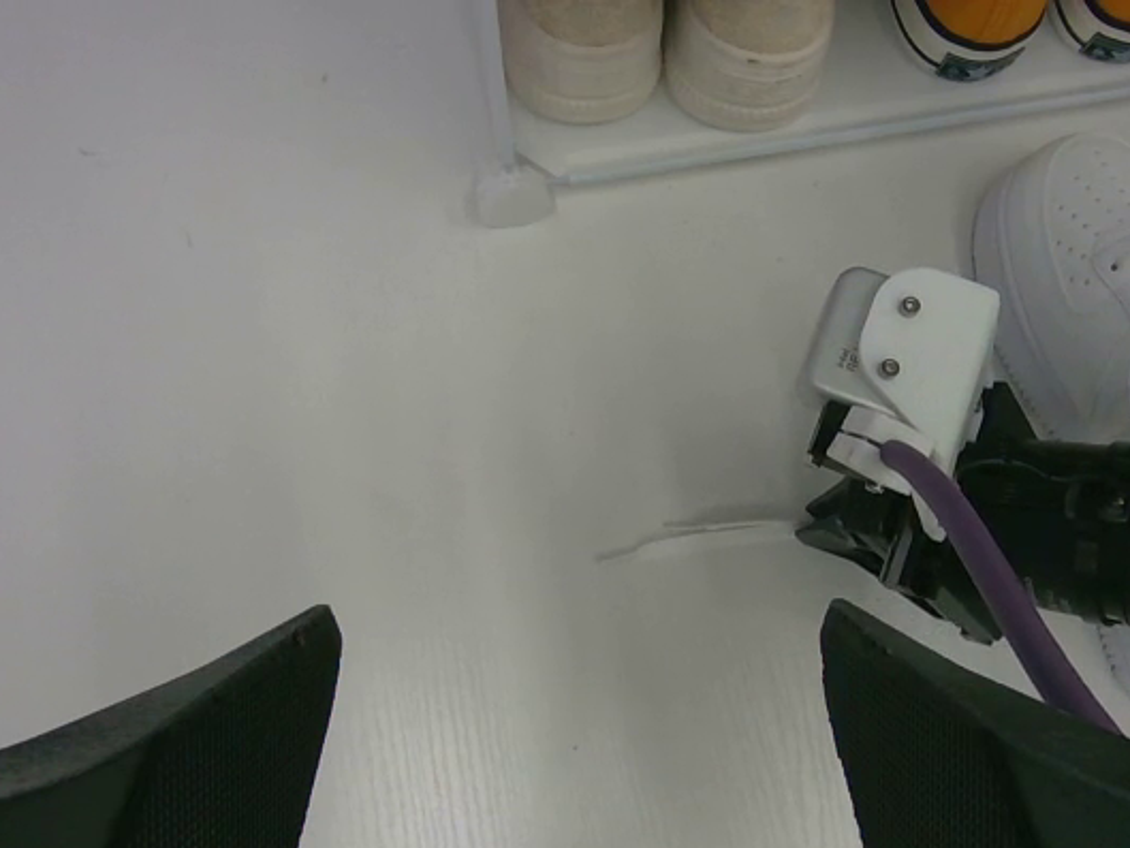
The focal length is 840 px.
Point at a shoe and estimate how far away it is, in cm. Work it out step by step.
Location: (744, 58)
Endpoints: (667, 66), (821, 66)
Size in the image = 821 − 667 = 154 px
Real size ≈ 7.3 cm
Depth = focal length × real size ÷ size in the image = 840 × 7.3 ÷ 154 = 39.8 cm
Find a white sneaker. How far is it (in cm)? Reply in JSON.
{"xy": [1090, 250], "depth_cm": 36.2}
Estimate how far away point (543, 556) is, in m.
0.39
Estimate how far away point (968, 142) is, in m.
0.44
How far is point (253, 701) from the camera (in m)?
0.11
